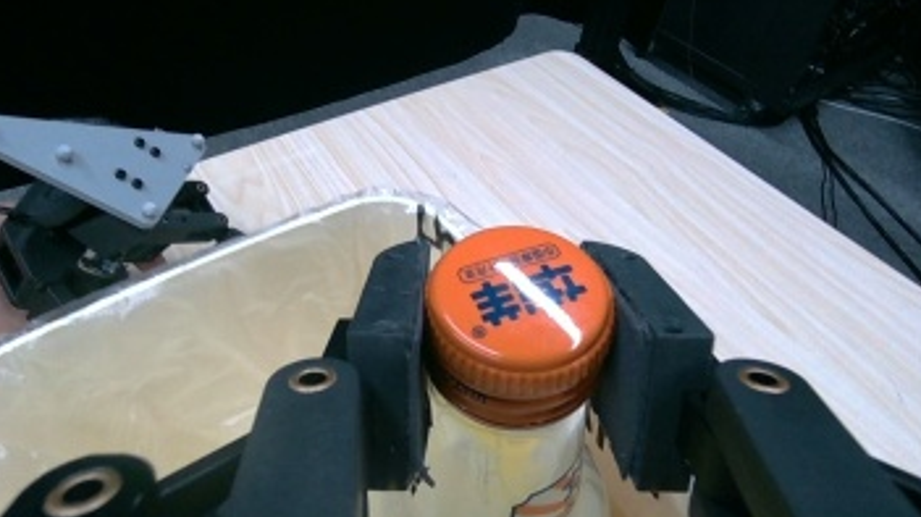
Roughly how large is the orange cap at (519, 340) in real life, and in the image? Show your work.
Physical span ≈ 3.1 cm
Endpoints: (519, 227), (519, 426)
Apparent span = 426 - 227 = 199 px
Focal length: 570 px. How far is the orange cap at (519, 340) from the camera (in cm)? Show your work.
Depth = focal length · physical span / apparent span = 570 · 3.1 / 199 = 8.9 cm
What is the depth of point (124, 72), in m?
1.090
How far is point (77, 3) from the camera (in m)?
0.977
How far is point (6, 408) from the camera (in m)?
0.158
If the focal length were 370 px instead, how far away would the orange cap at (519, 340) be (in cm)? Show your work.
Depth = focal length · physical span / apparent span = 370 · 3.1 / 199 = 5.8 cm
